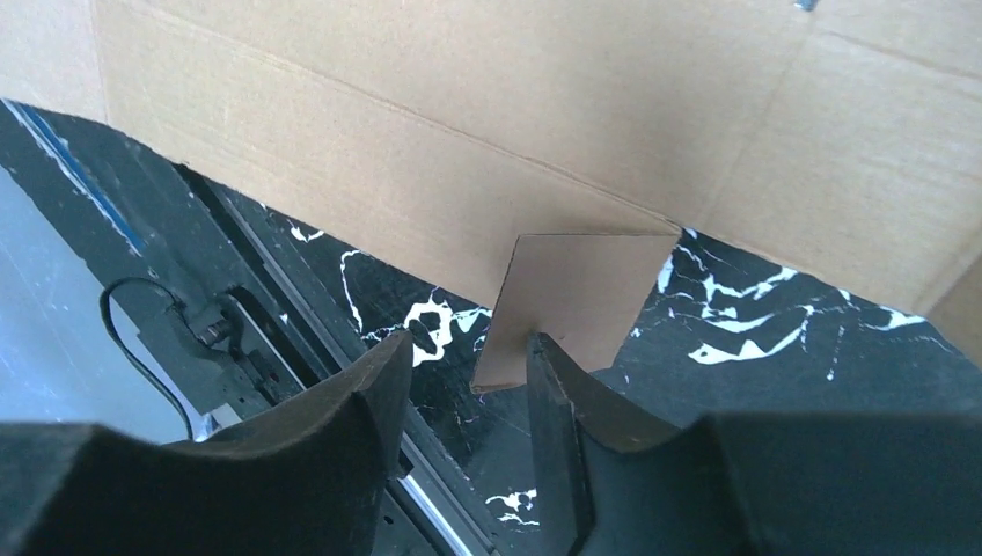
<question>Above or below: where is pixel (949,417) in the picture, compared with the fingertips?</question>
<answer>Below.</answer>
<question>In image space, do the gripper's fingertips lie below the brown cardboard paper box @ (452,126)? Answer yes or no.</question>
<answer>Yes.</answer>
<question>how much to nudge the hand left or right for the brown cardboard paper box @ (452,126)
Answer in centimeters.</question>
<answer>Left 0.4 centimetres.</answer>
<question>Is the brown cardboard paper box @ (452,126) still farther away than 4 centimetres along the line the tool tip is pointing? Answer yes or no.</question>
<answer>Yes.</answer>
